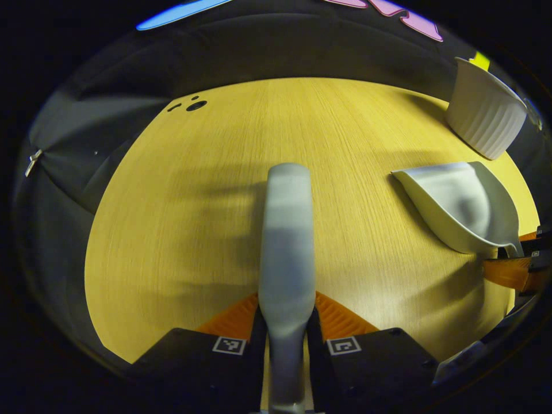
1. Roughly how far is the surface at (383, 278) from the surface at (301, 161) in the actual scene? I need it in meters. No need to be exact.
I'd say 0.18 meters.
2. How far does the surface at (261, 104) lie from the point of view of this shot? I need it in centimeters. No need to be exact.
It's 32 centimeters away.
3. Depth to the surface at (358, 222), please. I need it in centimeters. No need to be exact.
Roughly 17 centimeters.
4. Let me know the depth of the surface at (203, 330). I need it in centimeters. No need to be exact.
Roughly 7 centimeters from the viewpoint.
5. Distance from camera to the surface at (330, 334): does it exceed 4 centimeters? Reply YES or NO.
YES
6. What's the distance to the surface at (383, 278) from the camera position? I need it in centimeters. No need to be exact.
Close to 14 centimeters.
